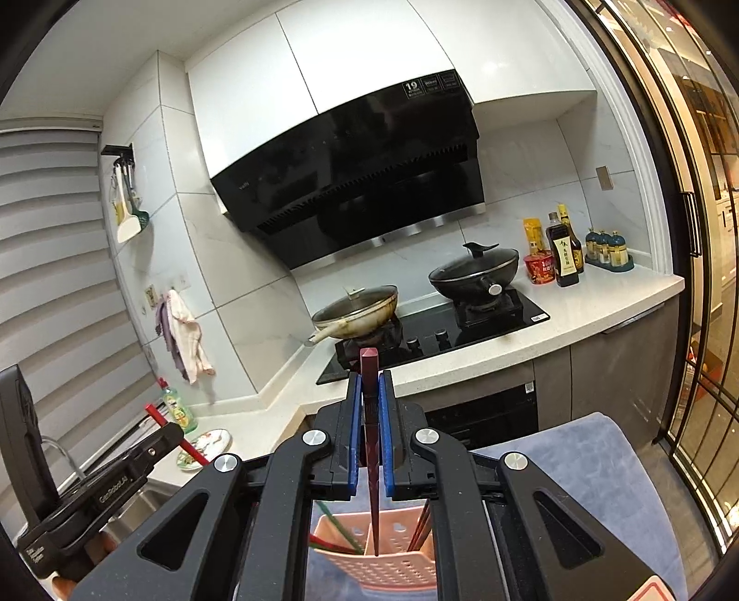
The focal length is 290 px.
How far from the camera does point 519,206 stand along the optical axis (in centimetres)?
107.7

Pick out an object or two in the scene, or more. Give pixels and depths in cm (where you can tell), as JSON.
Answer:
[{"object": "dark maroon chopstick", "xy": [370, 370], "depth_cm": 11.8}, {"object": "grey-blue mat", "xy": [601, 463]}]

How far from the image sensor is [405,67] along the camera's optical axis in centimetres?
64.1

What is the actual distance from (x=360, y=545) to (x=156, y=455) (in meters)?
0.298

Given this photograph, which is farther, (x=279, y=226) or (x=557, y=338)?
(x=279, y=226)

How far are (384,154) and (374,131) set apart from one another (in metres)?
0.083

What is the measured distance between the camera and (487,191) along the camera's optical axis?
1084 millimetres

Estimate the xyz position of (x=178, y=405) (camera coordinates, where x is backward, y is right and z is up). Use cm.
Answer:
(-82.0, -69.5, -34.0)

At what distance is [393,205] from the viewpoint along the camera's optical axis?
105.1 centimetres

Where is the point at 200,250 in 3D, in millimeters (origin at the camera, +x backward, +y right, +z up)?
(-768, -534, 187)

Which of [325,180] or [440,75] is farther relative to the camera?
[325,180]

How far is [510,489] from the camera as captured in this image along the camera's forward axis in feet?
0.172

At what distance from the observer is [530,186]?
103.9cm

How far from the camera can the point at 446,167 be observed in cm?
92.5

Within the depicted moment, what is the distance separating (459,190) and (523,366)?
2.273ft

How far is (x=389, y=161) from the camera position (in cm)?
82.0

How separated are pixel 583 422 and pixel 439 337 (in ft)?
1.649

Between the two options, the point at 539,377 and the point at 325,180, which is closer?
the point at 539,377
